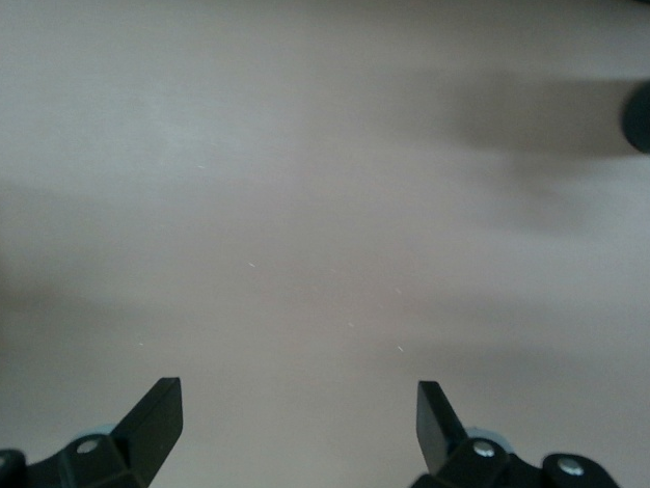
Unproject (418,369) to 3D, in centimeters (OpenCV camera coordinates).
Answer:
(13.0, 17.2, 55.1)

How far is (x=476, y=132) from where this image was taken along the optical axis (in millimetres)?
511

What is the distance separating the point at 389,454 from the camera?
569mm

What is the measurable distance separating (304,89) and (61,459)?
486 mm

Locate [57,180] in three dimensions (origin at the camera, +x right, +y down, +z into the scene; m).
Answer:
(-0.361, -0.086, 0.542)

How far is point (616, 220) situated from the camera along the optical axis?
20.33 inches

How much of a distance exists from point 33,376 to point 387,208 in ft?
1.828

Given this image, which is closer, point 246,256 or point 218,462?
point 246,256

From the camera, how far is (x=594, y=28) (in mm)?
491

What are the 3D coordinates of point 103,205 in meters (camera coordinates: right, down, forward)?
(-0.299, -0.053, 0.543)

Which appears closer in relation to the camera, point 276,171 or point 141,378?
point 276,171

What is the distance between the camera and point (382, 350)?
550 millimetres

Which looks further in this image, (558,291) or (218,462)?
(218,462)

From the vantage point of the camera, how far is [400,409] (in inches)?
22.03

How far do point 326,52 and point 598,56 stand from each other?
34.1cm

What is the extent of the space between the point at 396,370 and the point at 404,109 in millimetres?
349

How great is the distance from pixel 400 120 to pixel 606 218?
0.982 feet

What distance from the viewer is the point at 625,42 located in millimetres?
491

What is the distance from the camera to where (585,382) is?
543 millimetres

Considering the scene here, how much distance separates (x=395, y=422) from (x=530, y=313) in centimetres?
23.9

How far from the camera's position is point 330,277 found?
0.541 meters
